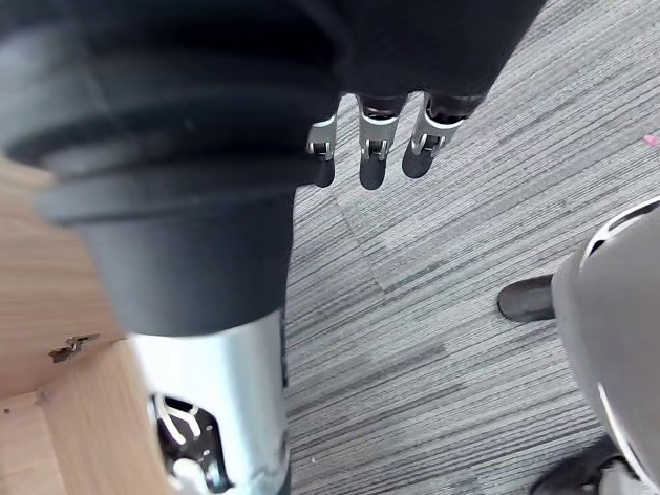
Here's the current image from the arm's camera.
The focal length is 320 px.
Query: Could you estimate how far point (x=604, y=411) is from the camera? Reply in plain English.
Result: From the look of it, point (x=604, y=411) is 16.1 centimetres from the camera.
Query: what is distance of point (x=632, y=330) to the camera
Reply in plain English.
Result: Looking through the camera, point (x=632, y=330) is about 14.7 centimetres away.
Query: Is it the case that point (x=501, y=11) lies farther from the camera than point (x=536, y=282)? (Y/N)
Result: N.
Query: Tell which is farther away: point (x=291, y=20) or point (x=616, y=132). Reply in plain English.
Result: Between point (x=616, y=132) and point (x=291, y=20), the one that lies farther from the camera is point (x=616, y=132).
